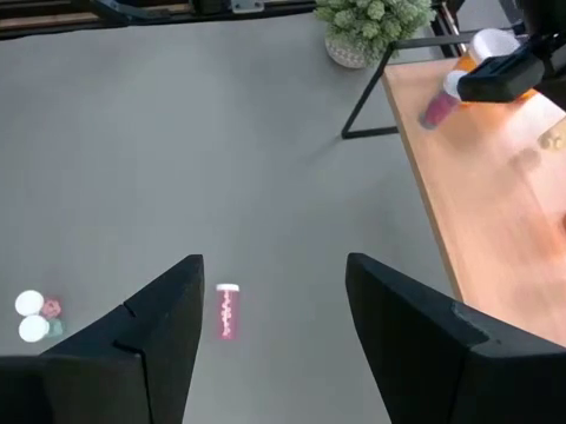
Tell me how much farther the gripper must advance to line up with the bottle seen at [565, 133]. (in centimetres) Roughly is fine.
Roughly 27 centimetres ahead of the tips.
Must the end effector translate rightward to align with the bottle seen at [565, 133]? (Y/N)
Y.
